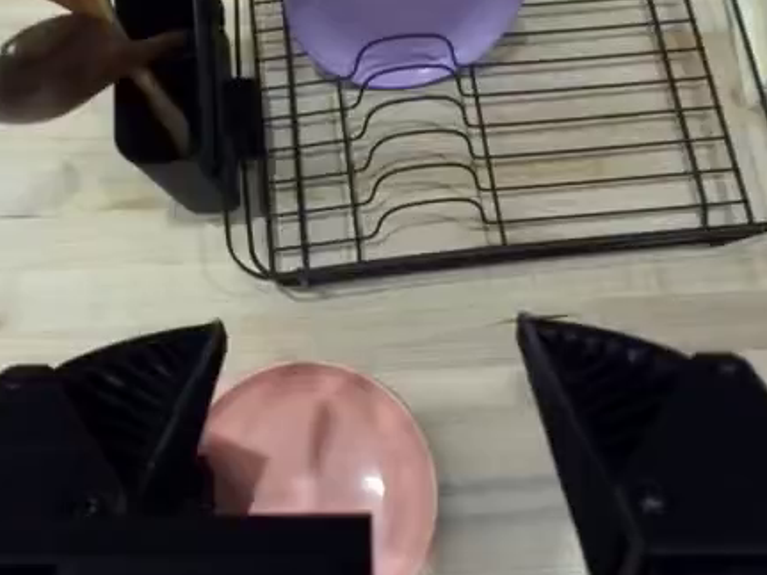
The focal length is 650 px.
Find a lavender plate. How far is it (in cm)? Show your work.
Position in the image: (395, 22)
Edge pixels: (290, 24), (509, 24)
Apparent size = 509 − 290 = 219 px
Physical size ≈ 16.5 cm
Distance from the camera = focal length × physical size / apparent size = 650 × 16.5 / 219 = 49.0 cm
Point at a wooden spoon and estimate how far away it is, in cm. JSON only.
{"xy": [63, 59], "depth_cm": 29.6}
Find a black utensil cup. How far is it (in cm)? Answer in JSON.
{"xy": [166, 2], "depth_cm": 46.0}
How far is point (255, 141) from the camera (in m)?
0.487
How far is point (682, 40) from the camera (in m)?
0.547
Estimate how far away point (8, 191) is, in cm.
51.0
